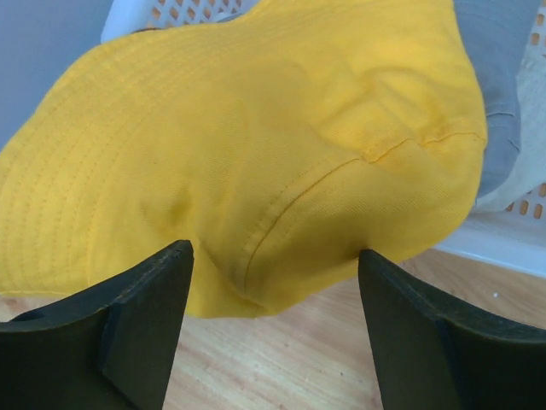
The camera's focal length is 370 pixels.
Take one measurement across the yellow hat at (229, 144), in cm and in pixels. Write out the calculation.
Actual span ≈ 14.7 cm
Edges: (229, 22), (229, 315)
Span in the image = 315 - 22 = 293 px
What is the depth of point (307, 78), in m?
0.159
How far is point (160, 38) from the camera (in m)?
0.190
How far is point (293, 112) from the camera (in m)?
0.152
